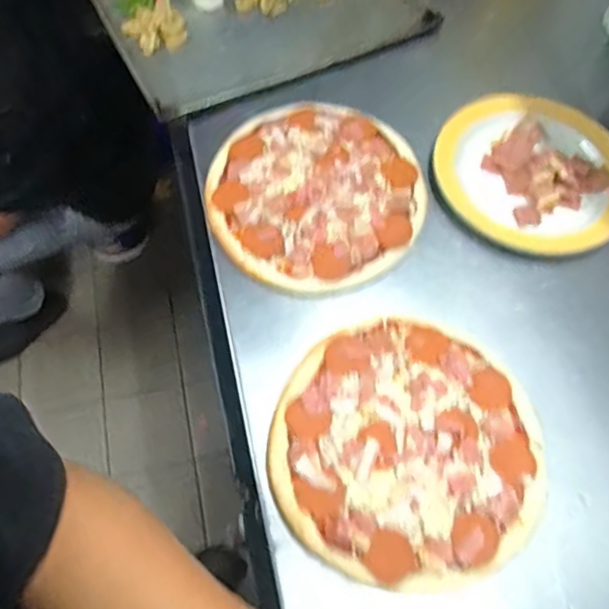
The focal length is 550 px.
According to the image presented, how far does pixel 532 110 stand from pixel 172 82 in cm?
49.6

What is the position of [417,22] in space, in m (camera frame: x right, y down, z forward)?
(0.172, -0.427, 0.838)

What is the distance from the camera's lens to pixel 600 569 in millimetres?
534

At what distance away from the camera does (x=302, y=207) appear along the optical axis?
64.7 cm

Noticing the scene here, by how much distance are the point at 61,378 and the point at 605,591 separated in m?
1.414

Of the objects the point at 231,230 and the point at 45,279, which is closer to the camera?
the point at 231,230

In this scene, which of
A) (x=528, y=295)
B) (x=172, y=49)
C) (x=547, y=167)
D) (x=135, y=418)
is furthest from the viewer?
(x=135, y=418)

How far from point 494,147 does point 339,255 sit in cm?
28.3

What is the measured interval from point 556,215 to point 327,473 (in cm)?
42.9

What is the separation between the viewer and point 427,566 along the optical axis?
0.484 meters

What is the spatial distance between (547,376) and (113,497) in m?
0.473

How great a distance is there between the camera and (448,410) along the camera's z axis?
543mm

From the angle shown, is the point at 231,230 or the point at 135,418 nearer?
the point at 231,230

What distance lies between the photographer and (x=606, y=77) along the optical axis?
919 mm

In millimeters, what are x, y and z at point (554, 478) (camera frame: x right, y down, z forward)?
(257, 180, 570)

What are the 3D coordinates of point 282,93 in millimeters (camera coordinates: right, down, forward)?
(-31, -299, 783)

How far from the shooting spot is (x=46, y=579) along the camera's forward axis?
0.304m

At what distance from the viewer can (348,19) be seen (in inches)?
33.09

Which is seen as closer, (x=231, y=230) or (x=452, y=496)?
(x=452, y=496)

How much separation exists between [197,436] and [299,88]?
0.996 meters

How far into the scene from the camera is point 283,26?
847mm

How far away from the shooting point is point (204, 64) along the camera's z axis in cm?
80.9

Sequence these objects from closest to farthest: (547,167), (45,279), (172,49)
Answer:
1. (547,167)
2. (172,49)
3. (45,279)
